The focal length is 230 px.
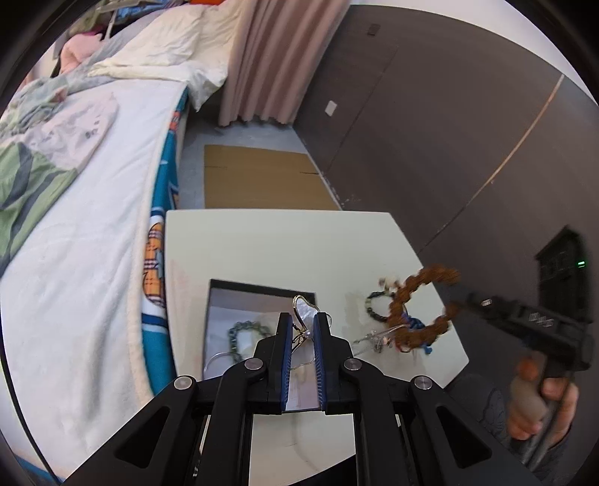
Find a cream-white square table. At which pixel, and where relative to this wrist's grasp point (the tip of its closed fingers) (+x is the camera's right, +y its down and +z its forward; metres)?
(281, 243), offset (-0.028, -0.058, 0.200)

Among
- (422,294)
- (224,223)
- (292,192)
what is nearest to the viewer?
(224,223)

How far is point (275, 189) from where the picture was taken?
1.120 m

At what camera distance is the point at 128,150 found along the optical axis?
0.322 metres

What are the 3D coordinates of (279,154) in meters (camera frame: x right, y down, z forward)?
(-0.136, -0.659, 1.335)

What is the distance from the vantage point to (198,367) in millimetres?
196

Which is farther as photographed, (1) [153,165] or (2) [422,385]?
(1) [153,165]

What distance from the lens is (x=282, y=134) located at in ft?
5.047

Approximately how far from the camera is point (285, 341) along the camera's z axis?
0.315 feet

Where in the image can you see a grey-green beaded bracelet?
[240, 333]

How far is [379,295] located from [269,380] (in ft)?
0.975

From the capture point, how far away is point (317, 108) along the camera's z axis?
131.9 cm

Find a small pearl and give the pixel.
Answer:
[307,334]

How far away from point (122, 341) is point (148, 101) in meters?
0.701

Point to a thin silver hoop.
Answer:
[215,361]

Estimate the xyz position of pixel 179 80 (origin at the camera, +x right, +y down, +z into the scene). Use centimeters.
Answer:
(-49.7, -73.2, 62.6)

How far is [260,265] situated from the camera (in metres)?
0.296

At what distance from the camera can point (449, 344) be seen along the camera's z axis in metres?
0.328

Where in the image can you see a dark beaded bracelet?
(376, 310)

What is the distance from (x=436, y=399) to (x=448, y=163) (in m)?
0.856

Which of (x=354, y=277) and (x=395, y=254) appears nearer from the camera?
(x=354, y=277)

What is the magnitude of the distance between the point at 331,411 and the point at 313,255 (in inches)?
10.95
